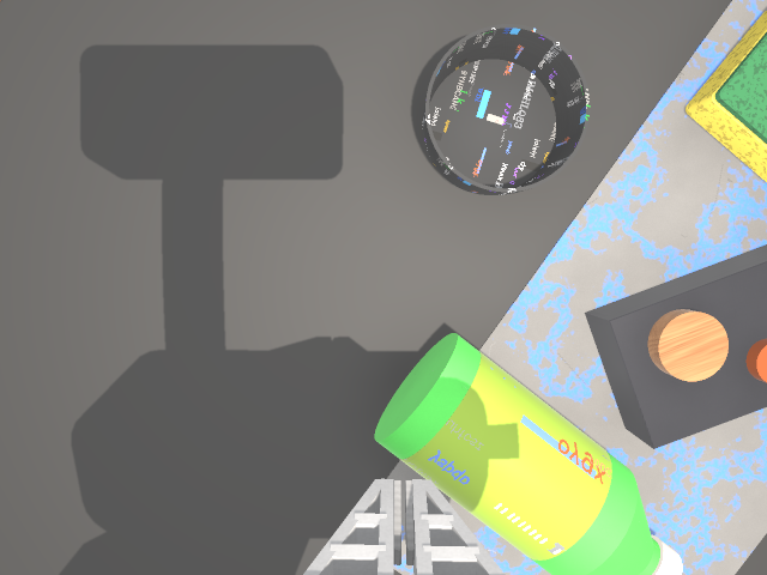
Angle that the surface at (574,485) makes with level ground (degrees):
23
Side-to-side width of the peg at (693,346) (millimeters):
36
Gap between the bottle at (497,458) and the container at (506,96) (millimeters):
74
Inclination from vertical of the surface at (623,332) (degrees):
90
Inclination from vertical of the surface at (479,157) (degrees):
90
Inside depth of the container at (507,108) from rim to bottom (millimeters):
41
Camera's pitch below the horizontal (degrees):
86
